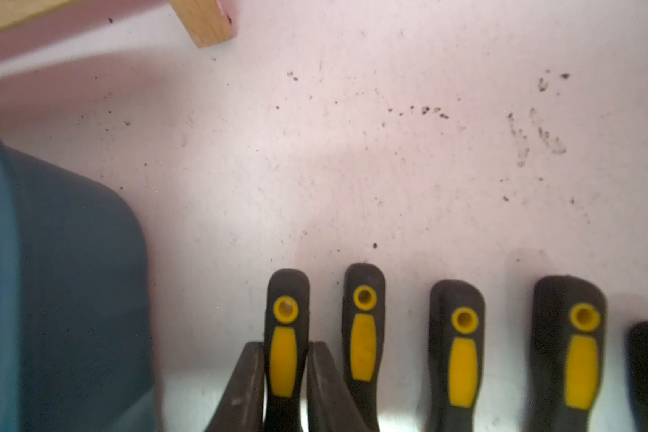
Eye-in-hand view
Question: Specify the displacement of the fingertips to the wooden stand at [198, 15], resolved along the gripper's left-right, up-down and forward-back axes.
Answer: left: 1.7 inches, then up: 4.3 inches, then forward: 3.1 inches

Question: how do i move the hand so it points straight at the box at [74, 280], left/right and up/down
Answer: left: 2.8 inches, then up: 1.3 inches

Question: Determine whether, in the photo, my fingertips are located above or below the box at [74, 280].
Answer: below

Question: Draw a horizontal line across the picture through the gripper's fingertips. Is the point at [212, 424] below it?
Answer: yes

